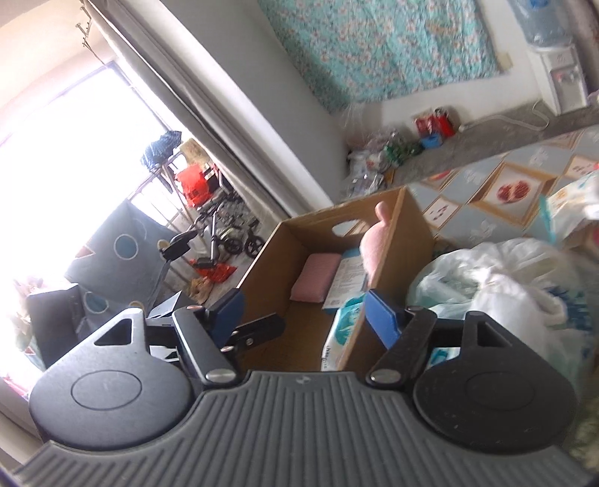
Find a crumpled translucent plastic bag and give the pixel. <487, 277>
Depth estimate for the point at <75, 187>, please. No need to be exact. 7 ft from the camera.
